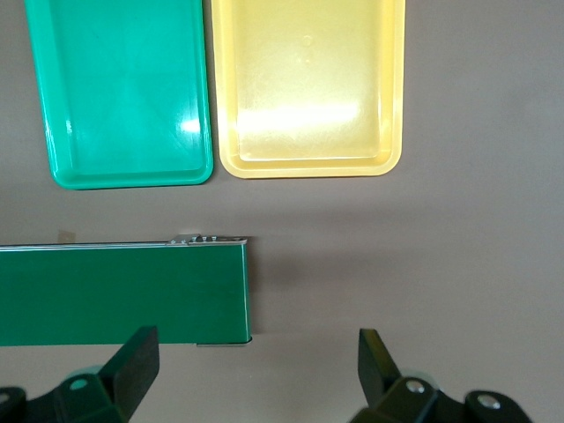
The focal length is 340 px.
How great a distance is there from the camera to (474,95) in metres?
0.499

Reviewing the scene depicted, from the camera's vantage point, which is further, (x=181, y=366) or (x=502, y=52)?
(x=181, y=366)

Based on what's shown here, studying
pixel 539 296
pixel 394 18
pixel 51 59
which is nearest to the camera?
pixel 394 18

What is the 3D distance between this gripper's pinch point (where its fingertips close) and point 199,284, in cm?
34.6

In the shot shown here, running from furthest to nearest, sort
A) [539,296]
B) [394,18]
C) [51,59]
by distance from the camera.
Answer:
[539,296], [51,59], [394,18]

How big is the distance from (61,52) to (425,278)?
664mm

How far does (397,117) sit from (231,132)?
244 mm

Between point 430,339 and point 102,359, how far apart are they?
1.849 feet

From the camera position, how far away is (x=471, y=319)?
0.555 metres

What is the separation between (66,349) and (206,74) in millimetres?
525

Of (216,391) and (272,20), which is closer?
(272,20)

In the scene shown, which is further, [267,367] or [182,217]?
[267,367]

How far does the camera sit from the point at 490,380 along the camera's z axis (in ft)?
1.873

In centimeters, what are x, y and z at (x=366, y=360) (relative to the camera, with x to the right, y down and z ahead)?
(3.2, 5.8, 13.4)

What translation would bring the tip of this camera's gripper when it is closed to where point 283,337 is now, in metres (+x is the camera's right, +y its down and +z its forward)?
(0.009, 0.150, 0.409)

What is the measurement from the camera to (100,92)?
1.704ft

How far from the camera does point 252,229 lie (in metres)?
0.545

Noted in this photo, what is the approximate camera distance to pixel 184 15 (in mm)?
497

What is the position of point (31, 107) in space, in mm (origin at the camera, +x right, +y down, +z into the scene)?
(-395, -164, 527)

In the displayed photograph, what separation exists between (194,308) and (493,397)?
0.451 metres

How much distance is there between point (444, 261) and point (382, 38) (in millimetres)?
353

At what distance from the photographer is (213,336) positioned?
0.501m

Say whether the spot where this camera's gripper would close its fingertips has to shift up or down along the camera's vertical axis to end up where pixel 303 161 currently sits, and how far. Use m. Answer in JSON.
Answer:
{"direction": "up", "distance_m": 0.138}

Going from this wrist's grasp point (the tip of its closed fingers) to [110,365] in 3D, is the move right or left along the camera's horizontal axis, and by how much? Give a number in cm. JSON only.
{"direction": "left", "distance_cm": 4.9}

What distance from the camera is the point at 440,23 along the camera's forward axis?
19.10 inches

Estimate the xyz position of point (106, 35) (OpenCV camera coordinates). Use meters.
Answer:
(-0.266, -0.265, 0.505)

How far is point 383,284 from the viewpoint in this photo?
21.68 inches
